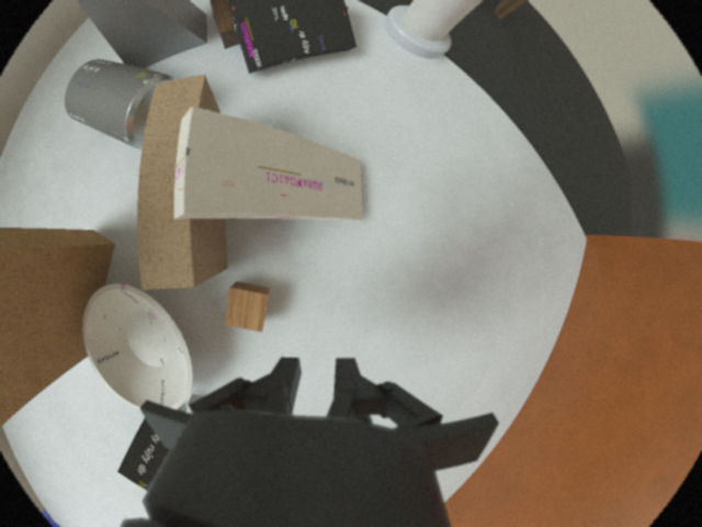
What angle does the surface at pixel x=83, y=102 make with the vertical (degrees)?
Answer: 54 deg
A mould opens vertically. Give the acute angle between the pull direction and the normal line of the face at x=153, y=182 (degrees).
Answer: 0 deg
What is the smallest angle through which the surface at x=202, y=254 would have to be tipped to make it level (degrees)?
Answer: 90 deg
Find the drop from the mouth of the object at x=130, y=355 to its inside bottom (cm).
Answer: 3.6 centimetres
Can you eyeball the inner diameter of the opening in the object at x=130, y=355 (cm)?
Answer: 10.7 centimetres
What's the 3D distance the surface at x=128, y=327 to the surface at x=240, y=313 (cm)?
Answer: 12.6 centimetres
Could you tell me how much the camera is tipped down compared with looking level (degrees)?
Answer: 73 deg
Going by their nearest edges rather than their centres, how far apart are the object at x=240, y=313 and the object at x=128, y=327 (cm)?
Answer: 3.5 centimetres
